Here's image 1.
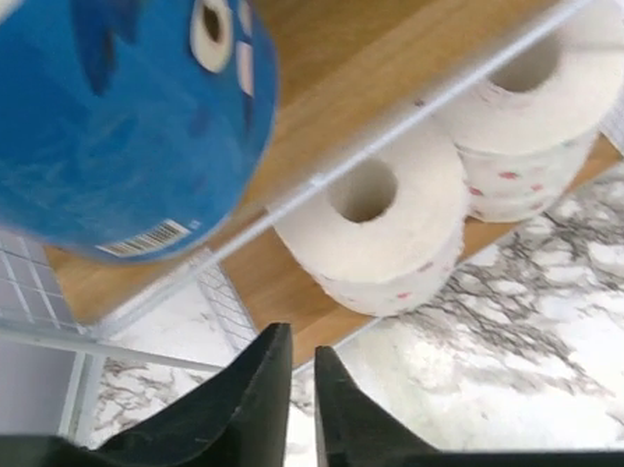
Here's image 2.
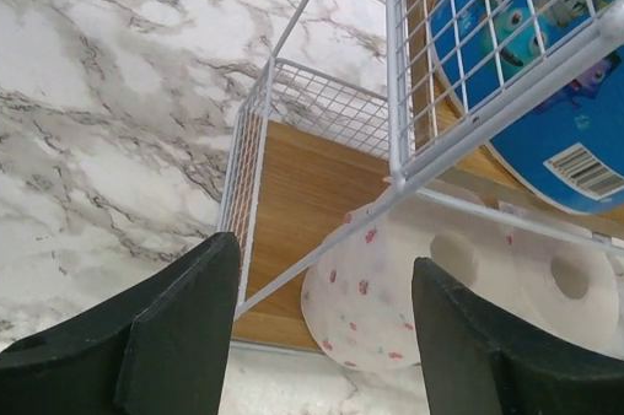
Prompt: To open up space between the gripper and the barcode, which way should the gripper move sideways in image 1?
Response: right

